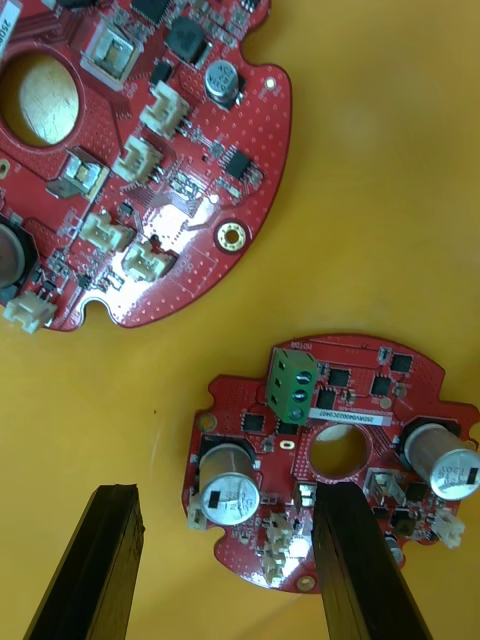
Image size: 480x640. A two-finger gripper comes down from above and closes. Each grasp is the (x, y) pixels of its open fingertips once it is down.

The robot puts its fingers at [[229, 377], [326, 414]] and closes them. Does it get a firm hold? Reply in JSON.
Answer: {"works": true}

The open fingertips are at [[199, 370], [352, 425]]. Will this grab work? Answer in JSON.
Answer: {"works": true}

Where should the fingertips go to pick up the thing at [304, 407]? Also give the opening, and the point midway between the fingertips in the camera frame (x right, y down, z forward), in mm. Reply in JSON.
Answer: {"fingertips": [[232, 364], [340, 391]], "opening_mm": 32, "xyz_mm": [16, 19, 110]}

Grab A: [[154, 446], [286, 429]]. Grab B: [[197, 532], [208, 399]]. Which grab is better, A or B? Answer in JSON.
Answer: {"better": "B", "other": "slips"}

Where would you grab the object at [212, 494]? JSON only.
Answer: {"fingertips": [[159, 478], [288, 461]]}

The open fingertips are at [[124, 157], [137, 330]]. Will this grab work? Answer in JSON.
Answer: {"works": false, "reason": "blocked"}

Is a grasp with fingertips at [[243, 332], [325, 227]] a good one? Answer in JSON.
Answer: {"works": false, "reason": "misses"}

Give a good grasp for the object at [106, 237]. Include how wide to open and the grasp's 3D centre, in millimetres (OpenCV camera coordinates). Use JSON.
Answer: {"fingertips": [[49, 179], [210, 312]], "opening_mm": 45, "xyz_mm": [-22, -14, 86]}

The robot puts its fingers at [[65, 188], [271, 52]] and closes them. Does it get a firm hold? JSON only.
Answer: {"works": false, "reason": "blocked"}

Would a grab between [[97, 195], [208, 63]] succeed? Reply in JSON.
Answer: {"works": false, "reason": "blocked"}

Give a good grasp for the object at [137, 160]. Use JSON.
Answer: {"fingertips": [[96, 98], [213, 177]]}

